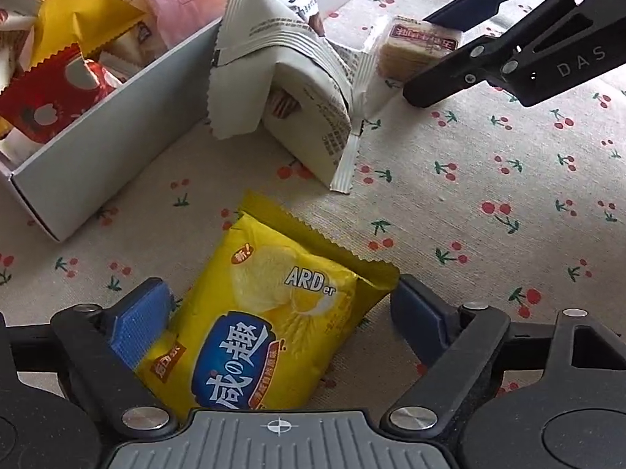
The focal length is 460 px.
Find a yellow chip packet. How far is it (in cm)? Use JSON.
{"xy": [267, 327], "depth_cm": 13.1}
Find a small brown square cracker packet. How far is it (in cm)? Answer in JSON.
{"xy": [411, 46], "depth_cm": 21.9}
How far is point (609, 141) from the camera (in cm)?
20.4
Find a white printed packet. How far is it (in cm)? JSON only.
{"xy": [285, 70], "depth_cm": 16.5}
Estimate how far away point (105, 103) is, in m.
0.165
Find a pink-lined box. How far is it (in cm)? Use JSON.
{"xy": [132, 119], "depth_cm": 18.2}
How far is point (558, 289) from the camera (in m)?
0.156
